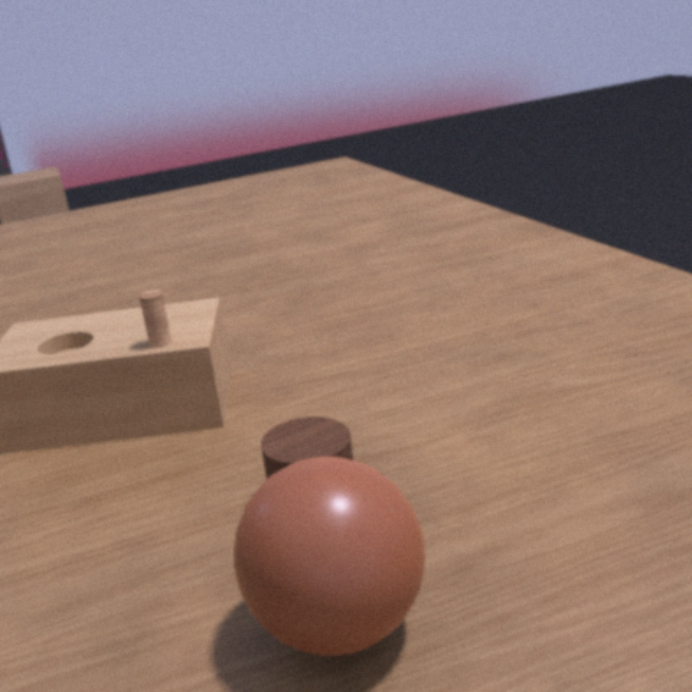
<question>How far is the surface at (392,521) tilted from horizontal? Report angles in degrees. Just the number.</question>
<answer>51</answer>
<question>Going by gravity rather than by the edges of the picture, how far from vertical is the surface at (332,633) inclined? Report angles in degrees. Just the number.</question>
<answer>11</answer>
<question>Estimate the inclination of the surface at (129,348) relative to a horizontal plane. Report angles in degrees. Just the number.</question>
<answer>1</answer>
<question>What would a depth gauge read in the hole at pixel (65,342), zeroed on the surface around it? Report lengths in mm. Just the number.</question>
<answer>10</answer>
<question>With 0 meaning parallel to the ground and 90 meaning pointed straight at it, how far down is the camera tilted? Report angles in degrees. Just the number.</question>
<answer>24</answer>
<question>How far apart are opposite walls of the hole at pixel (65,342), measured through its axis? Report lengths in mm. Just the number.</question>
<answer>32</answer>
